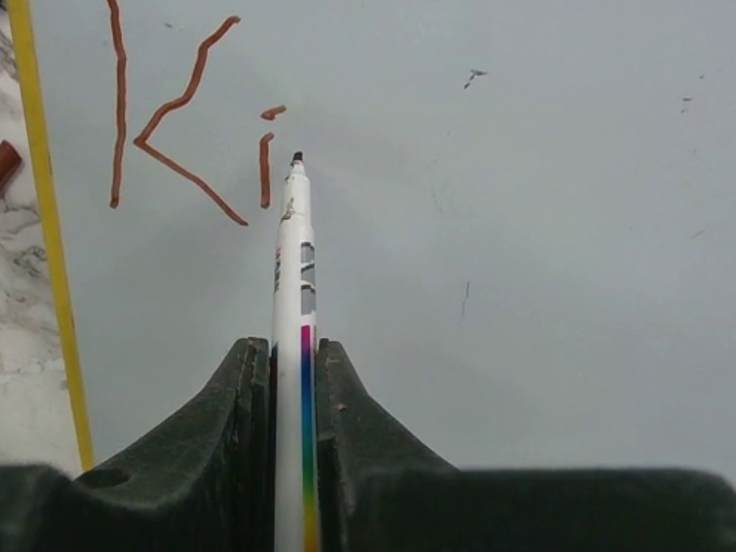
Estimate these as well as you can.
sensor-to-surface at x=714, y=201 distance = 240 millimeters
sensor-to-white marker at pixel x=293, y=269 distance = 157 millimeters
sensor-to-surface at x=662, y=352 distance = 284 millimeters
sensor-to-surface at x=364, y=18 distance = 187 millimeters
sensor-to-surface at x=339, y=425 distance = 93 millimeters
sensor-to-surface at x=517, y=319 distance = 264 millimeters
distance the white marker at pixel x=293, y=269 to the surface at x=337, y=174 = 68 millimeters
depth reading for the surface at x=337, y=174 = 217 millimeters
